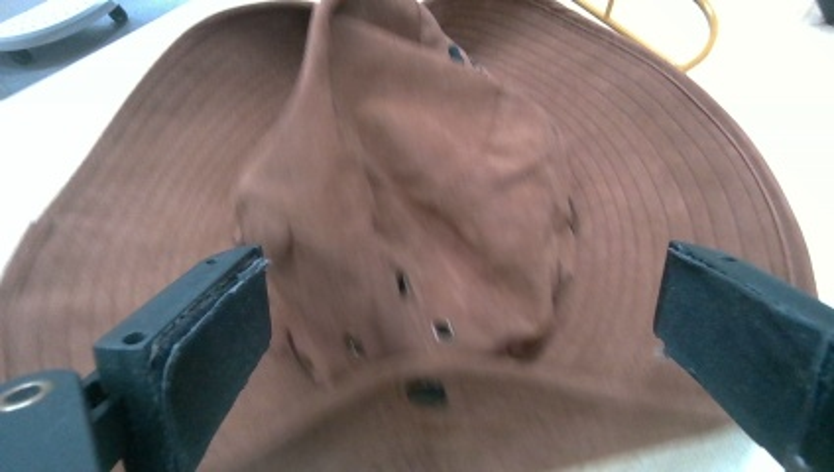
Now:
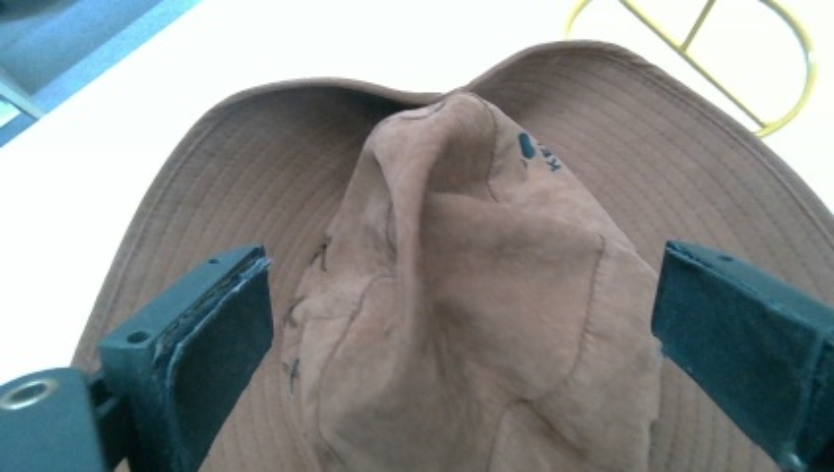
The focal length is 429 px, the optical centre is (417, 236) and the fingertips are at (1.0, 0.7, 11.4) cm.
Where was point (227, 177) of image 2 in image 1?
[202, 93]
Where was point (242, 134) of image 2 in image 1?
[218, 55]
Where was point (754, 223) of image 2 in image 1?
[657, 121]
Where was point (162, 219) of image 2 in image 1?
[139, 121]
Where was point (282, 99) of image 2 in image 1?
[254, 24]
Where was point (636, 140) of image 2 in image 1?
[560, 72]
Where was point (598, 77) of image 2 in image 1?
[526, 23]
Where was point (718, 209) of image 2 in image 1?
[629, 115]
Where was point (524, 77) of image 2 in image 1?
[464, 23]
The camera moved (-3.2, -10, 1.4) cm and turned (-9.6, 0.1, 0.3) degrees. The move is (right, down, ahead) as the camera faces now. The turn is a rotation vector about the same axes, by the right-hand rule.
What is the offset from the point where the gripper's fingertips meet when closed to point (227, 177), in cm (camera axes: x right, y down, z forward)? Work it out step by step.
Match in image 1: (202, 93)
Lens distortion: small
Without the rotation = (202, 93) rotated by (9.6, -0.1, -0.3) degrees = (184, 9)
Shift in y = 9 − 177 = -168 px
Pixels from centre = 9 − 236 = -227 px
Depth = (focal length × move down − pixels from centre × move ahead) ÷ shift = (429 × (-10) − (-227) × 1.4) ÷ (-168) = (-4290 − (-317.8)) ÷ (-168) = -3972.2 ÷ (-168) = 23.6 cm
Right of the camera = (x − centre x) × depth ÷ focal length = (227 − 417) × 23.6 ÷ 429 = -10.5 cm
Down from the camera = (y − centre y) × depth ÷ focal length = (177 − 236) × 23.6 ÷ 429 = -3.2 cm
Offset = (right, down, depth) − fingertips = (-10.5, -3.2, 23.6) − (1.0, 0.7, 11.4) = (-11.5, -3.9, 12.2) cm
Between the fingers? no
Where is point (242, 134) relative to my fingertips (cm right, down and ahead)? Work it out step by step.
Match in image 1: (218, 55)
Lens distortion: small
Without the rotation = (218, 55) rotated by (9.6, -0.1, -0.3) degrees = (198, -36)
Shift in y = -36 − 134 = -170 px
Pixels from centre = -36 − 236 = -272 px
Depth = (focal length × move down − pixels from centre × move ahead) ÷ shift = (429 × (-10) − (-272) × 1.4) ÷ (-170) = (-4290 − (-380.8)) ÷ (-170) = -3909.2 ÷ (-170) = 23.0 cm
Right of the camera = (x − centre x) × depth ÷ focal length = (242 − 417) × 23.0 ÷ 429 = -9.4 cm
Down from the camera = (y − centre y) × depth ÷ focal length = (134 − 236) × 23.0 ÷ 429 = -5.5 cm
Offset = (right, down, depth) − fingertips = (-9.4, -5.5, 23.0) − (1.0, 0.7, 11.4) = (-10.4, -6.2, 11.6) cm
Between the fingers? no
